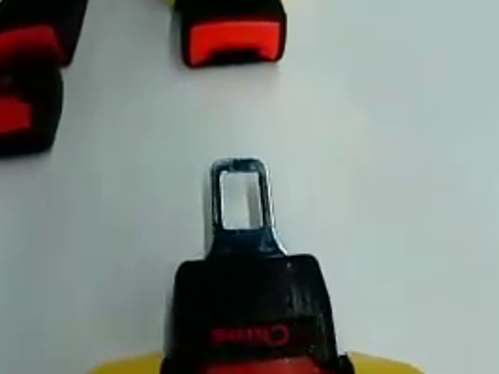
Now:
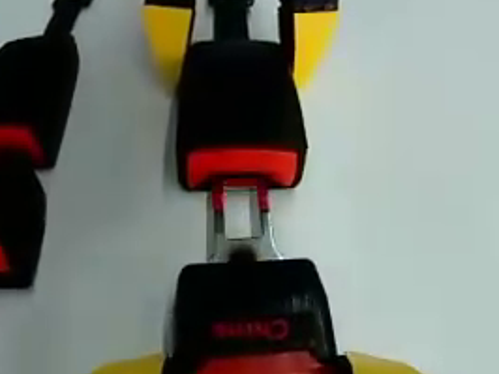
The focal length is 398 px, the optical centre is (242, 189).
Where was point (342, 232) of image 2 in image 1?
[316, 100]
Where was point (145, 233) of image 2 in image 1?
[148, 104]
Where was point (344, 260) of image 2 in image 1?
[318, 120]
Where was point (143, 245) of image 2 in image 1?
[146, 112]
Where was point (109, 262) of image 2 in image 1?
[117, 127]
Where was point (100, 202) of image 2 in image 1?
[109, 86]
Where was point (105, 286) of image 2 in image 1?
[113, 145]
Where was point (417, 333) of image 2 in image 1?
[390, 180]
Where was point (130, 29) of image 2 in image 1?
out of view
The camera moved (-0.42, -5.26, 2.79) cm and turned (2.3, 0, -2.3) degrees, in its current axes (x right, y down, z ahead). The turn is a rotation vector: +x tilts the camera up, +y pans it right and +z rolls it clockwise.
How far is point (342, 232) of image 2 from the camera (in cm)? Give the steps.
Same point in image 1: (316, 100)
Lens distortion: small
Without the rotation = (316, 100) rotated by (-2.3, 0, 2.3) degrees = (319, 120)
Shift in y = 120 - 232 = -112 px
Pixels from centre = 120 - 189 = -69 px
Depth = (focal length * move down - pixels from centre * move ahead) / shift = (398 * (-5.26) - (-69) * 2.79) / (-112) = (-2093.48 - (-192.51)) / (-112) = -1900.97 / (-112) = 17.0 cm
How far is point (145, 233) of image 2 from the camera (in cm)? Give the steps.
Same point in image 1: (148, 104)
Lens distortion: small
Without the rotation = (148, 104) rotated by (-2.3, 0, 2.3) degrees = (152, 117)
Shift in y = 117 - 233 = -116 px
Pixels from centre = 117 - 189 = -72 px
Depth = (focal length * move down - pixels from centre * move ahead) / shift = (398 * (-5.26) - (-72) * 2.79) / (-116) = (-2093.48 - (-200.88)) / (-116) = -1892.6 / (-116) = 16.3 cm
